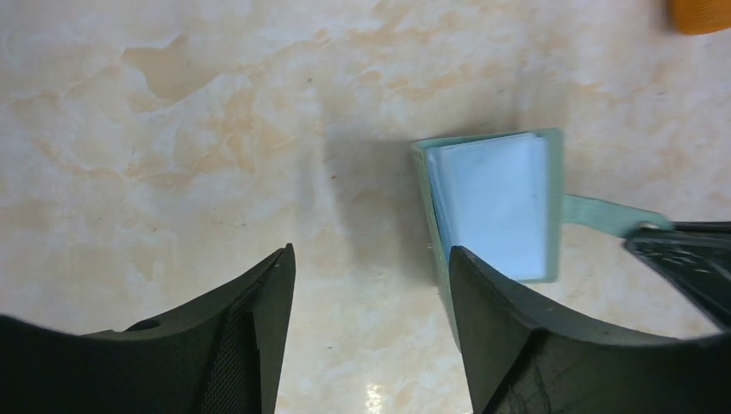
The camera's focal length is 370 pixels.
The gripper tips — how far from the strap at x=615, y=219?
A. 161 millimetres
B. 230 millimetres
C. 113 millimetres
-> A
